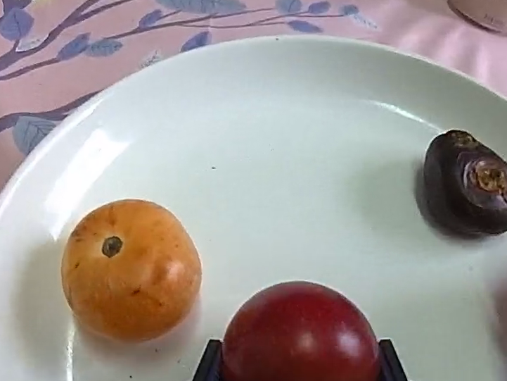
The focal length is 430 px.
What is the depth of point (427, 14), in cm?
28.2
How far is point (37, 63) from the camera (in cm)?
20.7
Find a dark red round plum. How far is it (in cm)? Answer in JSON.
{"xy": [300, 349], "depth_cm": 9.9}
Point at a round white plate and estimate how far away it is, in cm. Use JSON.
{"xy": [37, 220], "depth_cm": 12.3}
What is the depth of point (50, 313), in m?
0.123
